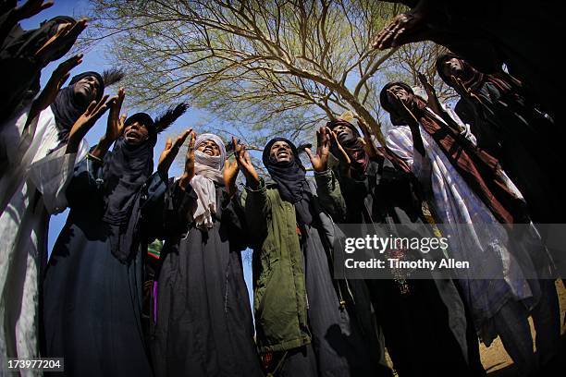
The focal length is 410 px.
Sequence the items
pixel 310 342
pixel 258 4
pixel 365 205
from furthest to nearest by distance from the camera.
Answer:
pixel 258 4 → pixel 365 205 → pixel 310 342

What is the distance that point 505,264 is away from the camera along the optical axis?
88.1 inches

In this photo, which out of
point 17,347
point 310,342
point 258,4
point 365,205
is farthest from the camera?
point 258,4

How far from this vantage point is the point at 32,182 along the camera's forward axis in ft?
7.30

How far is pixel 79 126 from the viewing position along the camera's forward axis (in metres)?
2.29

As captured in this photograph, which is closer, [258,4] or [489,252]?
[489,252]

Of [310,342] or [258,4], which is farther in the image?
[258,4]

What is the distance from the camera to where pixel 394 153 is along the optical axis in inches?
116

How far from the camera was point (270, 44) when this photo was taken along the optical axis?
6684 mm

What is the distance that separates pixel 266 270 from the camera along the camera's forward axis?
250cm

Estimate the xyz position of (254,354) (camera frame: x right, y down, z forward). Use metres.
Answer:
(-0.16, 0.92, 2.26)

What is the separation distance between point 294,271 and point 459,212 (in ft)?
3.54

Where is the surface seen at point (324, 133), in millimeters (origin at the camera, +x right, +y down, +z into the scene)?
(287, -384, 2832)

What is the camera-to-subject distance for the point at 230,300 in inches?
94.0

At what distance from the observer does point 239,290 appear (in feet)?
8.08

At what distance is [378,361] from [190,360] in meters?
1.08

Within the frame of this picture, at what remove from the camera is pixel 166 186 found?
2510mm

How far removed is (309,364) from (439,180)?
55.0 inches

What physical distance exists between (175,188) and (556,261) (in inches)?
88.1

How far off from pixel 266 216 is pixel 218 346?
85 cm

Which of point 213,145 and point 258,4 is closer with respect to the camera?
point 213,145

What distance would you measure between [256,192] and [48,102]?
1303 mm

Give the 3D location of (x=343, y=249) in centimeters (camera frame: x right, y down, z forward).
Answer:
(39, 39, 262)
